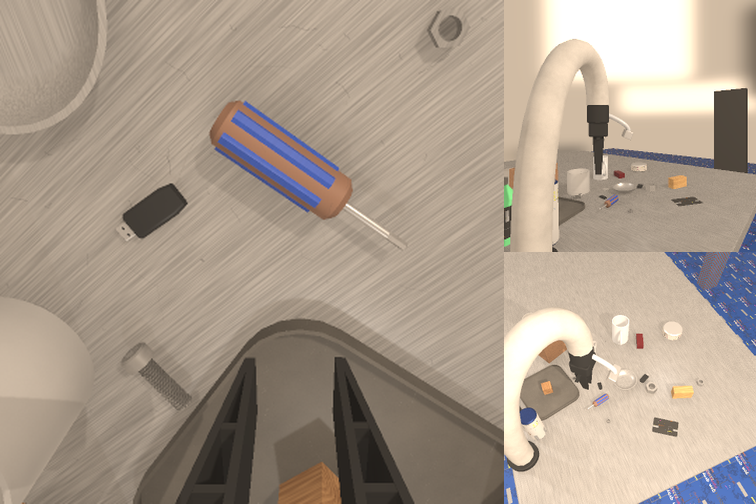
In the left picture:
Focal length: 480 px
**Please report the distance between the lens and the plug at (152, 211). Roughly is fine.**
Approx. 220 mm.

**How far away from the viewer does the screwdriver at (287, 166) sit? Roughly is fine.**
Approx. 188 mm.

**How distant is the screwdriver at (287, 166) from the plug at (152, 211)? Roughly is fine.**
Approx. 68 mm.

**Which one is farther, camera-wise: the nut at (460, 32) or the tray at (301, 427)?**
The tray.

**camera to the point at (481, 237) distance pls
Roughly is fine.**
Approx. 210 mm.

